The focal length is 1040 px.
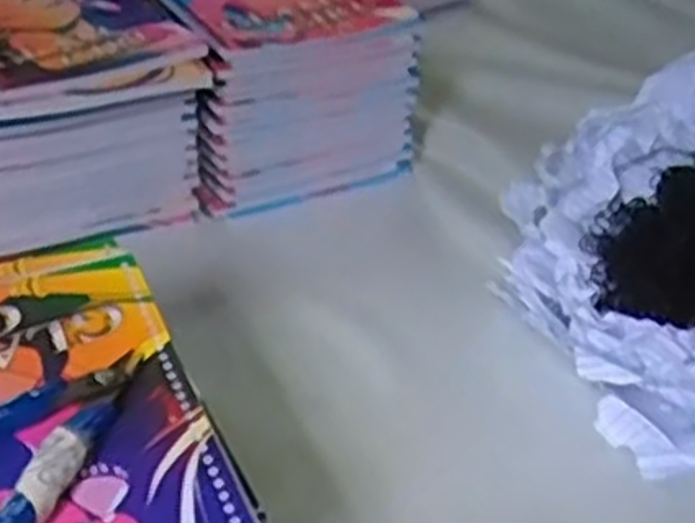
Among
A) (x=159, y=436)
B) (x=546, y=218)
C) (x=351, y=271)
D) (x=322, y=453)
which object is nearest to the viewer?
(x=159, y=436)

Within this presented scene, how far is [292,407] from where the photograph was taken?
22.65 inches

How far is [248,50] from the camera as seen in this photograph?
0.679 metres

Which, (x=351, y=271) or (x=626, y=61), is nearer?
(x=351, y=271)

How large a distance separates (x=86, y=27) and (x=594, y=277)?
0.376 m

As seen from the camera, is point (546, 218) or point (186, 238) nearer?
point (546, 218)

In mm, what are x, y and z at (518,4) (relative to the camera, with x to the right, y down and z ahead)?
(176, -264, 1064)

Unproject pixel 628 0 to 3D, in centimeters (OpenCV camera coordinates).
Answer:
(29.6, -27.5, 109.0)

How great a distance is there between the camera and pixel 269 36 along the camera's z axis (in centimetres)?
69.2

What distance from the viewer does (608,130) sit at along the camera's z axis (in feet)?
2.073

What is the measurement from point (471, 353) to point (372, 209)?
0.616ft

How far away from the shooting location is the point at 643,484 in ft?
1.693

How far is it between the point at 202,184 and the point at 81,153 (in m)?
0.086

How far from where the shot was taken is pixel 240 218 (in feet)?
2.367

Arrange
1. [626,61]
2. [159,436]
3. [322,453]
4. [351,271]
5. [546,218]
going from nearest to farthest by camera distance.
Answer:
[159,436]
[322,453]
[546,218]
[351,271]
[626,61]

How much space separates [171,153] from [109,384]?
1.060ft

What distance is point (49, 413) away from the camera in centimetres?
39.5

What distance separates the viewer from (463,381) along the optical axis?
1.910 feet

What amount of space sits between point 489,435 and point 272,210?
0.259 m

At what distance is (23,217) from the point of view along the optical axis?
26.28 inches

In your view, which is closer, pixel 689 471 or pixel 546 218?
pixel 689 471

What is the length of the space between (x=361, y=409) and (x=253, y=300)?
120mm

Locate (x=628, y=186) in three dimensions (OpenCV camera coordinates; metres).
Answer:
(0.173, -0.046, 0.635)
